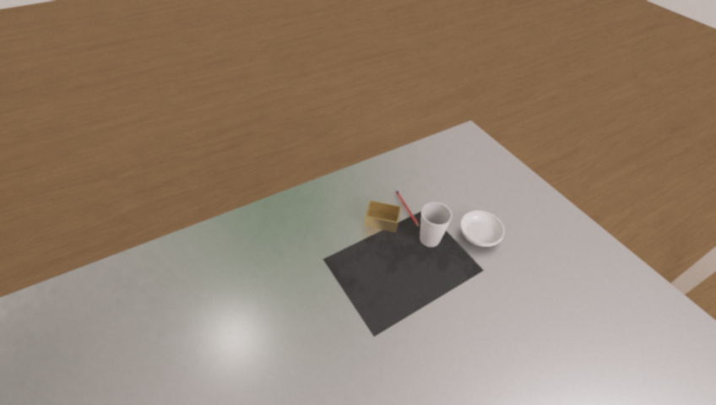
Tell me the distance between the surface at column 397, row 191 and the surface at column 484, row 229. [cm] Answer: 24.4
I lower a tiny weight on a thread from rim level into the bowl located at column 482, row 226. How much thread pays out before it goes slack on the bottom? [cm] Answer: 2.2
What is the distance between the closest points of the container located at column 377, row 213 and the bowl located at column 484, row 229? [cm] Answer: 15.1
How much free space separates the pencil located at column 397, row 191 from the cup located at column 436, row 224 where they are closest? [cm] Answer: 1.6
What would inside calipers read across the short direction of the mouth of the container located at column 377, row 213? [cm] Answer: 5.0
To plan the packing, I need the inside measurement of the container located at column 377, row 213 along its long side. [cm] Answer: 7.6
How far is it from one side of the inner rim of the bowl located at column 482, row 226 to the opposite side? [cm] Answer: 10.0
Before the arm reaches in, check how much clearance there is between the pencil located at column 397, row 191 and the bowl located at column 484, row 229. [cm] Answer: 10.1
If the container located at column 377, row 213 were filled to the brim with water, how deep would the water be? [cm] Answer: 3.6
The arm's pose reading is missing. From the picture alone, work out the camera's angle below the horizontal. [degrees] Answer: 49
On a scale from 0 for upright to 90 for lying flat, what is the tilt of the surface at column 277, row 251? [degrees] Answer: 90
